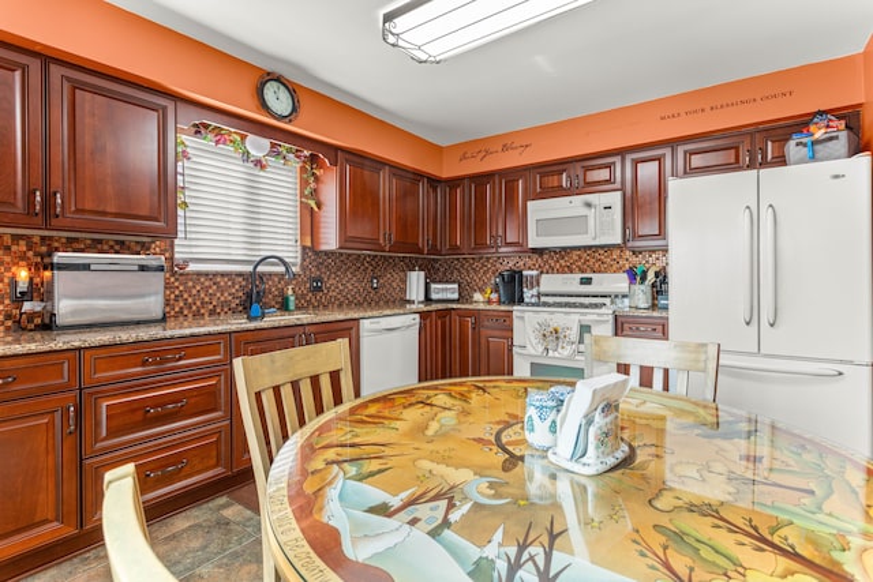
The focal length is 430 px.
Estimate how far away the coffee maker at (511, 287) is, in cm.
407.8
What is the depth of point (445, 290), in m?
4.418
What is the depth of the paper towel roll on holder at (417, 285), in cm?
416.4
